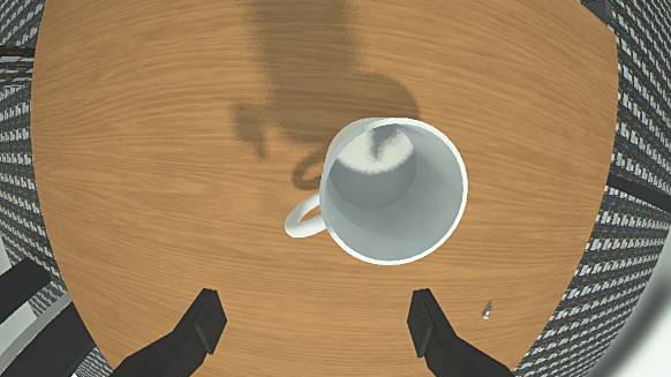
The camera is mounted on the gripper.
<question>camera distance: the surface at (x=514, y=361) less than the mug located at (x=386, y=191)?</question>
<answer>no</answer>
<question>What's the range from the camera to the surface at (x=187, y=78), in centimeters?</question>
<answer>It's 20.7 centimeters away.</answer>
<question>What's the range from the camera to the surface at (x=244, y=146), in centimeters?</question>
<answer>I'd say 22.7 centimeters.</answer>
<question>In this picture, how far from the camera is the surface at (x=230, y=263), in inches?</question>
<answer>The camera is 10.3 inches from the surface at (x=230, y=263).</answer>
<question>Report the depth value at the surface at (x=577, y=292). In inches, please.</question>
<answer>The depth is 48.2 inches.</answer>
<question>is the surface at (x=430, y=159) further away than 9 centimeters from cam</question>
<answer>yes</answer>
